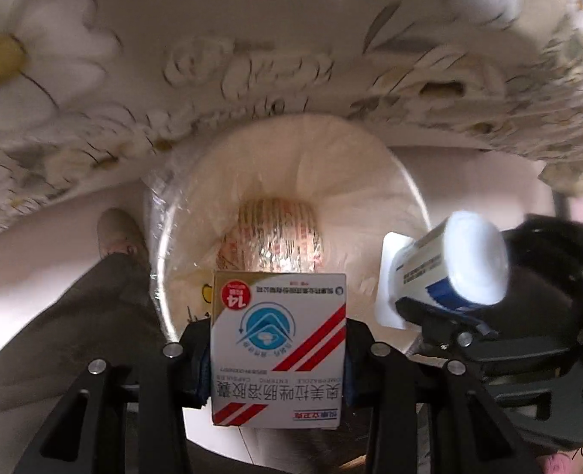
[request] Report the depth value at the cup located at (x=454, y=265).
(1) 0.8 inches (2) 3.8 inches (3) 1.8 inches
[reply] (2) 3.8 inches
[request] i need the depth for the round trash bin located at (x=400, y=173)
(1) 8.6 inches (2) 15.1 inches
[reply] (1) 8.6 inches
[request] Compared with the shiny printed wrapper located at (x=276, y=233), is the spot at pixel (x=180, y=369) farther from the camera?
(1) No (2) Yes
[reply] (1) No
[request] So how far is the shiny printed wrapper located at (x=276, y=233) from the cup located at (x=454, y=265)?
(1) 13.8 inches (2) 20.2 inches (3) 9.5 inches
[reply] (1) 13.8 inches
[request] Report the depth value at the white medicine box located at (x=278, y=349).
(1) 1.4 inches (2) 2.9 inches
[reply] (2) 2.9 inches
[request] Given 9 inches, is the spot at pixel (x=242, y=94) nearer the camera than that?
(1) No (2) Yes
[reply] (2) Yes
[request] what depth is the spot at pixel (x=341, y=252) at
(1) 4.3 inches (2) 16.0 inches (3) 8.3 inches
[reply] (2) 16.0 inches
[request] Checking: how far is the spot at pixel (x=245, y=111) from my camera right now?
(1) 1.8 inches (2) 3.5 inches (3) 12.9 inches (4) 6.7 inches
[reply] (4) 6.7 inches
